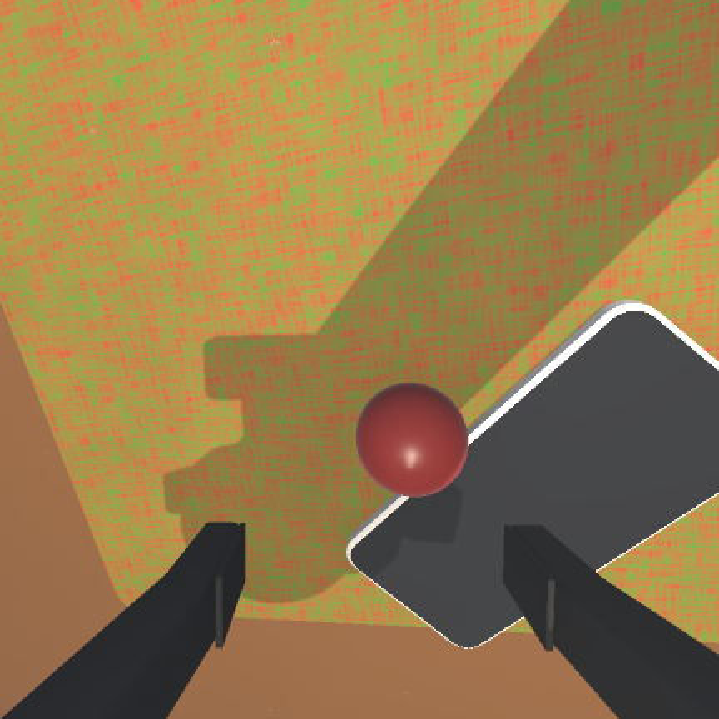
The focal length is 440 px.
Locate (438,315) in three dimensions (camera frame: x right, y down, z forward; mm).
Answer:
(29, -17, 163)

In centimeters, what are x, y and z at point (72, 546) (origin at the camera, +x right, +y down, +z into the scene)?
(-16.1, 10.4, 24.0)

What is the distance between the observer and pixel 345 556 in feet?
0.693

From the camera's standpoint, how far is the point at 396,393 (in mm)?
151

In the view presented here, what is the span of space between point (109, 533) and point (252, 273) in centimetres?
16.9

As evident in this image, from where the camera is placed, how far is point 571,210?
5.69 inches

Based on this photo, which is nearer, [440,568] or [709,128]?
[709,128]

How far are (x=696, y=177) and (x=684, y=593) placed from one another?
162 millimetres

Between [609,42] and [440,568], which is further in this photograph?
[440,568]

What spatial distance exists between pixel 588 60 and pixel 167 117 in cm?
14.0

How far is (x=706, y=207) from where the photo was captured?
13.9cm

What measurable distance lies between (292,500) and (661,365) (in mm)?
155

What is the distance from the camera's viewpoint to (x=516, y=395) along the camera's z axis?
0.163 metres

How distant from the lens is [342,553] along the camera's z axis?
0.211m

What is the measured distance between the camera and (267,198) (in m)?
0.156

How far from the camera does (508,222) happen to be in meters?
0.148

